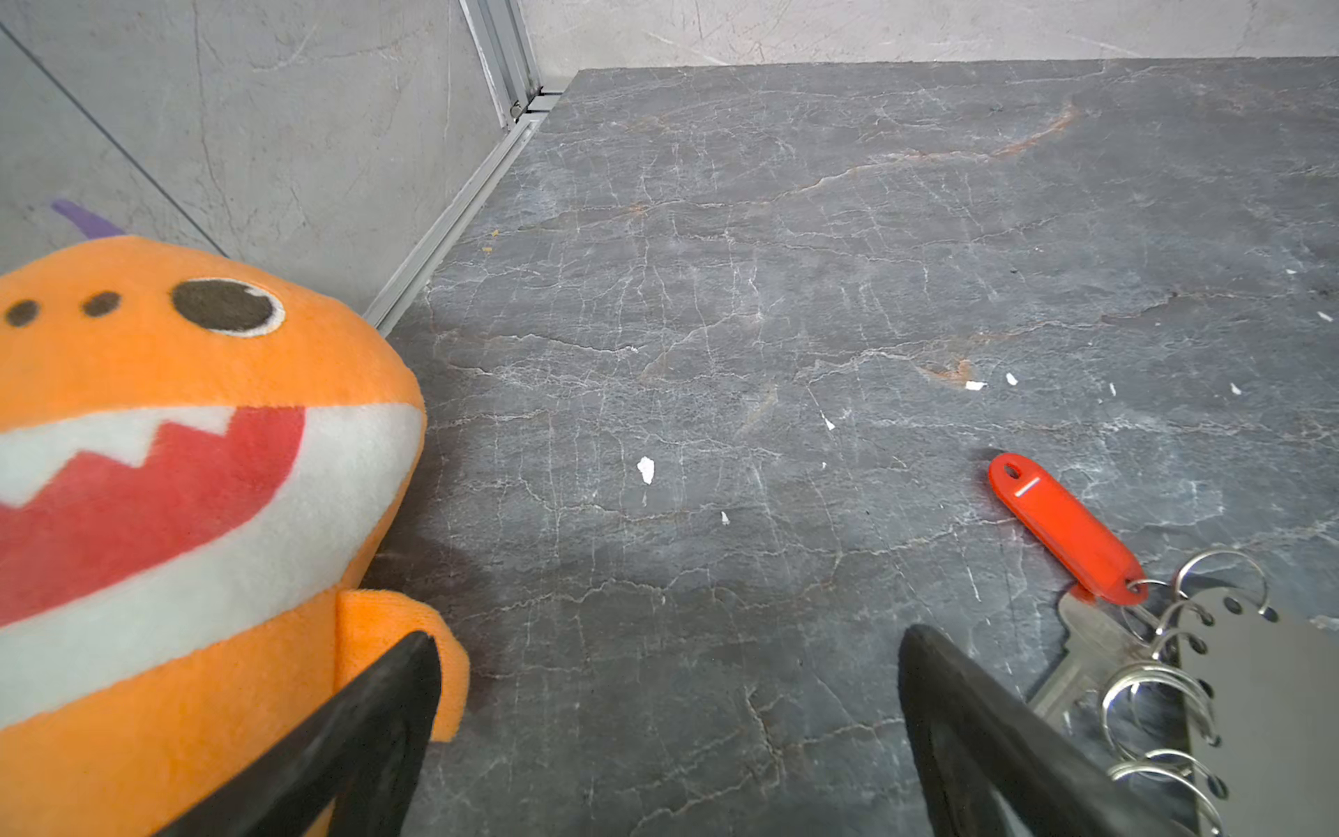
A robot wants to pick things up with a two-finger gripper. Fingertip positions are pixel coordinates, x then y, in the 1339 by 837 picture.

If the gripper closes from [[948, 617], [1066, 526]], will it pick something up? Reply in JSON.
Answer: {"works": false, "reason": "finger_hits_object"}

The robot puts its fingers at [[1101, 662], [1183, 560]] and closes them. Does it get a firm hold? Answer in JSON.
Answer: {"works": false, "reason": "slips"}

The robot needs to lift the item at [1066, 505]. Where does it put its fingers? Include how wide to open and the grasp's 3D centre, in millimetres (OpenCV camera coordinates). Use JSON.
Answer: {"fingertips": [[975, 543], [1087, 467]], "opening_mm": 49, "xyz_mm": [118, 33, 152]}

